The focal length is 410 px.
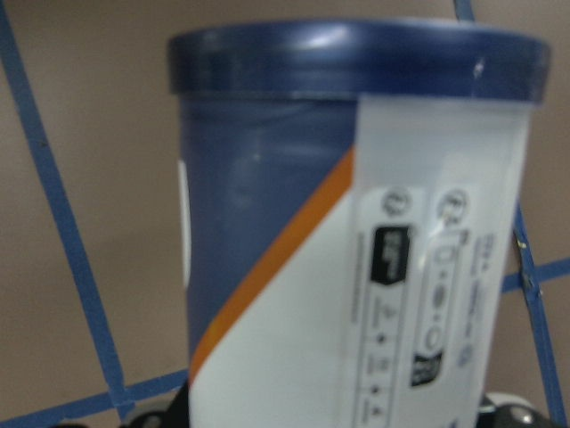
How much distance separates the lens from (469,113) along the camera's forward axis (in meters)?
0.077

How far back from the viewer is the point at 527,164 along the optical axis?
0.233 m

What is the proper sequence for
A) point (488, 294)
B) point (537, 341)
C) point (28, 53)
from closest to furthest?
1. point (488, 294)
2. point (28, 53)
3. point (537, 341)

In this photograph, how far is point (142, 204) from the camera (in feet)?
0.720

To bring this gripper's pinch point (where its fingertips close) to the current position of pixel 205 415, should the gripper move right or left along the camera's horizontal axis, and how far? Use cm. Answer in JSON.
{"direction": "left", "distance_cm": 3.3}

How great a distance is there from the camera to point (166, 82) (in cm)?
21.7

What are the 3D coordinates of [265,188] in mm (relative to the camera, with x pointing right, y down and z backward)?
(-4, -4, -66)

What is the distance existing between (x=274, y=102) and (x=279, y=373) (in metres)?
0.043

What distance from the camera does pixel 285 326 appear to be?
0.066 m

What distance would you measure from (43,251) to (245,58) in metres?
0.202

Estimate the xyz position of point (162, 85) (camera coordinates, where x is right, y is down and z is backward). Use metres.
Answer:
(-0.067, -0.066, -0.216)

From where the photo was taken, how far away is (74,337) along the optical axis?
0.725 ft

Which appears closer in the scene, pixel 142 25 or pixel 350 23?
pixel 350 23

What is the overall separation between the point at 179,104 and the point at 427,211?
6.82 inches

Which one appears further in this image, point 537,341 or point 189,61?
point 537,341

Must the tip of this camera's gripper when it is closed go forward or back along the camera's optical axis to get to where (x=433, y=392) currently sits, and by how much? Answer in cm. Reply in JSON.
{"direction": "back", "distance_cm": 8.0}

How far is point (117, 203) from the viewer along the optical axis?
0.717 feet

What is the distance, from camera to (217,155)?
7.2 cm

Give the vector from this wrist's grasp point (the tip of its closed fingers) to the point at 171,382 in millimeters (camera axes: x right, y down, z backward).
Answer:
(-76, 34, -66)

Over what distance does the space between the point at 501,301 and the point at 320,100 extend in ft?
0.727

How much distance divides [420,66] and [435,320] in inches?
1.86

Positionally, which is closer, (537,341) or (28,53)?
(28,53)

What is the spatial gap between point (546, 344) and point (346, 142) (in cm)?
24.8

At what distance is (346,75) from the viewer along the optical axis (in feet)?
0.196

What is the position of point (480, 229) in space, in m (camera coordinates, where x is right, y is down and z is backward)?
(0.046, 0.004, -0.099)

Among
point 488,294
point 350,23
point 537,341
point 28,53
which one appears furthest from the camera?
point 537,341

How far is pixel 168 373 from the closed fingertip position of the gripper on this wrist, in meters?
0.106
